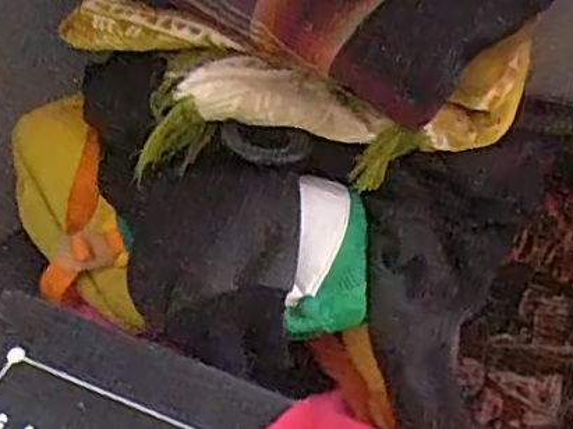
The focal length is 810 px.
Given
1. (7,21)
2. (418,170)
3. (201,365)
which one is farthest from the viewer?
(7,21)

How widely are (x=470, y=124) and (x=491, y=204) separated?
0.067m

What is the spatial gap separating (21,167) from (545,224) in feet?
1.507

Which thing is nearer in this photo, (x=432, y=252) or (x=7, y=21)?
(x=432, y=252)

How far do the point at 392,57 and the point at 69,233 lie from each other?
11.96 inches

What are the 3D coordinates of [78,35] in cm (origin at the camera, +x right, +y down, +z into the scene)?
(-17.2, -14.8, 67.0)

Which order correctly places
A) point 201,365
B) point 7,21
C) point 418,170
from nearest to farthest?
point 201,365
point 418,170
point 7,21

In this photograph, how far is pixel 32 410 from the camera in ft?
1.667

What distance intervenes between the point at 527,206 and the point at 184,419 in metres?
0.297

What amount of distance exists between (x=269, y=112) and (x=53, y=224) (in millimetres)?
241

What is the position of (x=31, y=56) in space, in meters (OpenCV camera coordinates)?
(-0.236, -0.146, 0.747)

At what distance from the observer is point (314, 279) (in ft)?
1.891

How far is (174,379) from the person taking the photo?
53.7 centimetres

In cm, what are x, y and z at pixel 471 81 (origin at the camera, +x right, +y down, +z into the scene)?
(13.1, -9.4, 57.7)

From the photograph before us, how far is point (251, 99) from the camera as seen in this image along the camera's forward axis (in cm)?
56.1

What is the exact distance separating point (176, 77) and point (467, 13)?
208mm

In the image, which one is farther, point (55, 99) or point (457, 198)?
point (55, 99)

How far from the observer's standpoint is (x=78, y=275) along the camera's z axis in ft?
2.174

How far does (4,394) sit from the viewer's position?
0.515 metres

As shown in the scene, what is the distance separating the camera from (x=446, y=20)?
565 mm

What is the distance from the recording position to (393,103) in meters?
0.580

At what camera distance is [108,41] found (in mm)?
654

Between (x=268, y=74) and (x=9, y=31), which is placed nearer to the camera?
(x=268, y=74)
